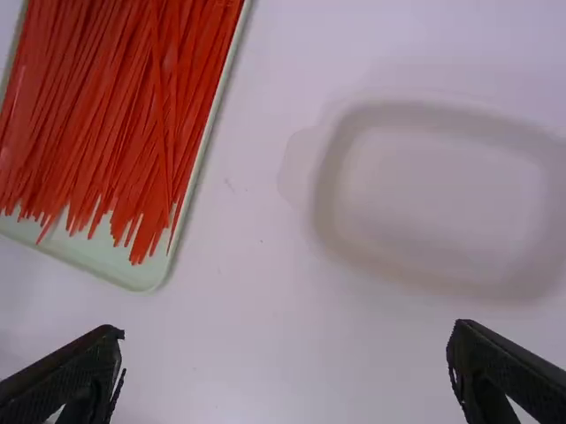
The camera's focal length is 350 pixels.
**Question:** How far off is the surface at <93, 232> from whoever took this picture? Answer in centimeters. Just the number.
**Answer:** 35.8

**Question:** how far is the tray located at <118, 274> from the surface at <12, 327> in real life
Answer in centimeters. Just the number.
**Answer:** 15.1

**Question:** Checking: how far is the white dish located at <438, 199> from my camera right now? Answer in centimeters. Just the number.
**Answer:** 27.9

**Question:** The tray located at <118, 274> is how far from the camera? Answer in centimeters. Just the number.
**Answer:** 35.0

